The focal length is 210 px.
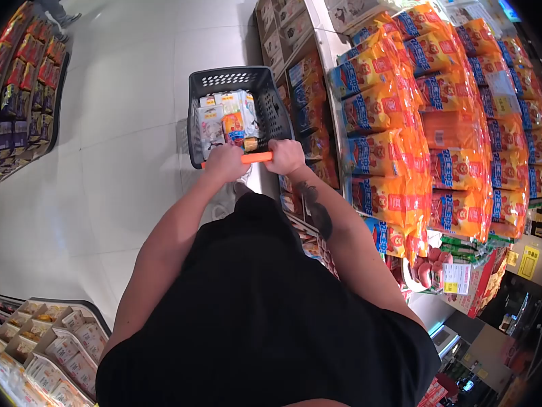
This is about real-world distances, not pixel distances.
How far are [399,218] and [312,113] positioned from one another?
0.546 m

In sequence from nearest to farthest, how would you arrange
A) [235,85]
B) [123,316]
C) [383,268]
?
[123,316], [383,268], [235,85]

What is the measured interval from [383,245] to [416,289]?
247mm

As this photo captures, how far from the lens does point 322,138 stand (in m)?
0.760

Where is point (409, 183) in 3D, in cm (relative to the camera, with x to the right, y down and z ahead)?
(36.2, -5.5, 45.6)

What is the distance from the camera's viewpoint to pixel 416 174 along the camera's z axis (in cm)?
46.4

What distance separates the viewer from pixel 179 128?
122.7 centimetres

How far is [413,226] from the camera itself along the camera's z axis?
0.483 metres

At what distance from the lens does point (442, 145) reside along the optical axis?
432 mm

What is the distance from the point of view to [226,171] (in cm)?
46.8

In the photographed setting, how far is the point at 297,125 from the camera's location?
93.5 cm

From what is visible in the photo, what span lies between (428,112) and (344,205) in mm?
440

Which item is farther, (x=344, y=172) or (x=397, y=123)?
(x=344, y=172)

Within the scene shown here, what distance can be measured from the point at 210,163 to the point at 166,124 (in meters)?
0.964

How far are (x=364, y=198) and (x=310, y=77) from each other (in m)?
0.554

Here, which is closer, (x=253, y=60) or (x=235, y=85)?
(x=235, y=85)

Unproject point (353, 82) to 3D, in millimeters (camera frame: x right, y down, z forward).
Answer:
(247, -359, 505)

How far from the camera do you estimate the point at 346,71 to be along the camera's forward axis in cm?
50.5

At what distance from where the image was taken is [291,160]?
0.508 meters

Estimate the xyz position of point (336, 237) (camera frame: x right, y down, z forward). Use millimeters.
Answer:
(117, 60, 357)

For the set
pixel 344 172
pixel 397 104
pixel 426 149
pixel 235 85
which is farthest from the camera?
pixel 235 85

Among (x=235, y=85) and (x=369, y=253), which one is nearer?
(x=369, y=253)

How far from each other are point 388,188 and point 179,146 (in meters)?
1.227
